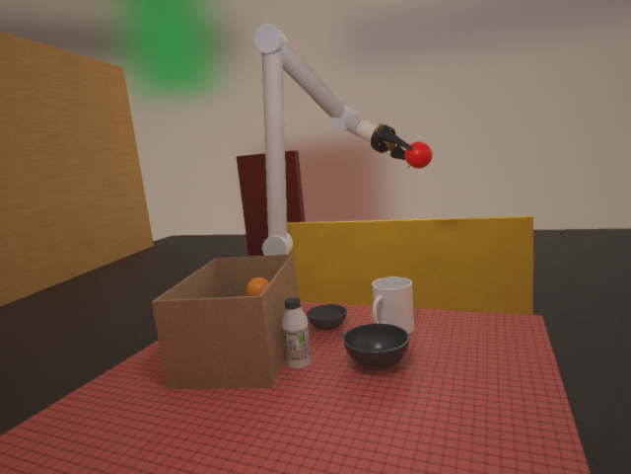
- whats closer to the camera the mug at <393, 302> or the bowl at <326, 313>
- The mug.
- whats closer to the camera pixel <383, 279> or the bottle at <296, 335>
- The bottle at <296, 335>.
- whats closer to the camera pixel <525, 276> or pixel <193, 386>
- Pixel <193, 386>.
- whats closer to the camera pixel <360, 346> or pixel <298, 235>
- Pixel <360, 346>.
- What is the direct line distance between the bottle at <296, 335> and the bowl at <326, 313>? A rough figure will do. Don't use digits.
- Two hundred thirty-six millimetres.
- Estimate how far from the lens pixel <168, 342> is. A rough figure will do. Don't use digits.
- Seven hundred thirty-eight millimetres.
- depth of pixel <370, 333>
A rough figure will do. Don't use digits.
- Eight hundred twenty-eight millimetres.
